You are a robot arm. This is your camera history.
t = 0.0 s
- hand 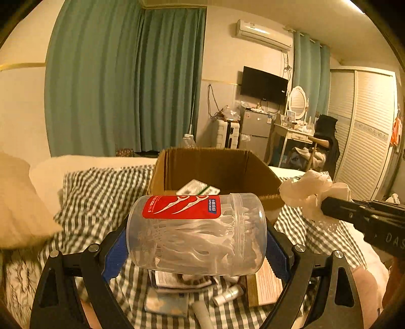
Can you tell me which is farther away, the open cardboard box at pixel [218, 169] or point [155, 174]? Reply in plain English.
Between point [155, 174] and the open cardboard box at pixel [218, 169], the one that lies farther from the camera is the open cardboard box at pixel [218, 169].
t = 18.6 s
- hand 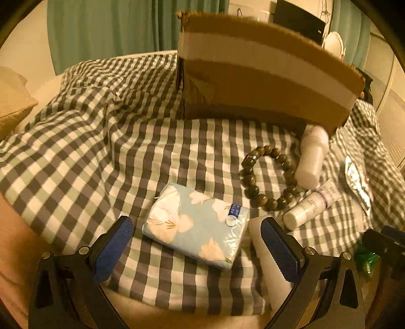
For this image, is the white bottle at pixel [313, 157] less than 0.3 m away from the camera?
Yes
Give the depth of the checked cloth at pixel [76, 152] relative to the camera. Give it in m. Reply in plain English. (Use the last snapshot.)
The depth at the checked cloth at pixel [76, 152] is 0.11 m.
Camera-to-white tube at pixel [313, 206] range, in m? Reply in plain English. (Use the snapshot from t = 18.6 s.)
Seen from the camera, the white tube at pixel [313, 206] lies at a depth of 0.12 m.
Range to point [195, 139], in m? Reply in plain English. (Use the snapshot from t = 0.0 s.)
The camera sees point [195, 139] at a depth of 2.21 m.
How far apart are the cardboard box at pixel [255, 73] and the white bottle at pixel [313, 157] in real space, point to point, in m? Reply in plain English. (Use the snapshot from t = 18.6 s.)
The direct distance between the cardboard box at pixel [255, 73] and the white bottle at pixel [313, 157] works out to 0.12 m.
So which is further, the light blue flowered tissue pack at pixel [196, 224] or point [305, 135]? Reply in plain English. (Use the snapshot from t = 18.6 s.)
From the camera's viewpoint, the farther of the light blue flowered tissue pack at pixel [196, 224] and point [305, 135] is point [305, 135].
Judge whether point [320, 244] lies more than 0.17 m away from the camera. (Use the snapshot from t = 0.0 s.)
Yes
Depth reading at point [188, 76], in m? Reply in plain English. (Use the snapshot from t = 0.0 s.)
The range from the camera to point [188, 76] is 1.84 m.
